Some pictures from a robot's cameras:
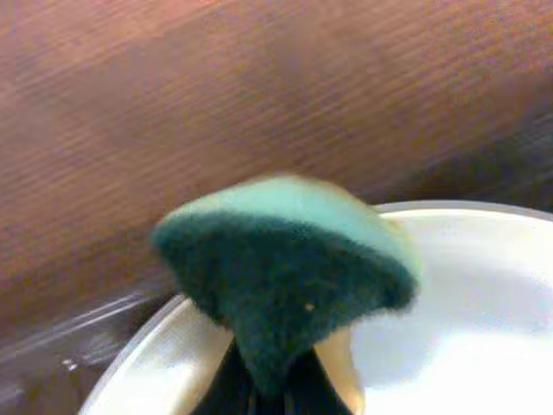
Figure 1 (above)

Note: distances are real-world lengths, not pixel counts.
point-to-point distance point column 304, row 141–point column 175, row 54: 5.1 centimeters.
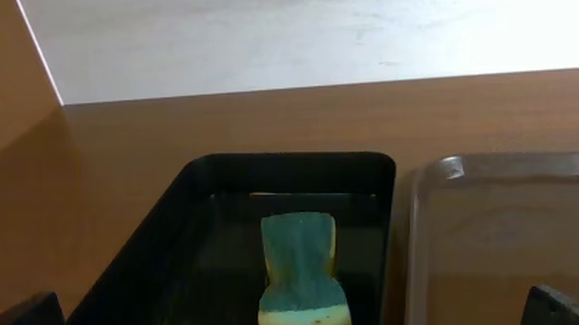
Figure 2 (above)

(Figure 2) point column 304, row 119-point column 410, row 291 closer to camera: Point column 410, row 291.
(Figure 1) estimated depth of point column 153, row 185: 11.6 centimeters.
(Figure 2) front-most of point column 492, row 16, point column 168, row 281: Point column 168, row 281.
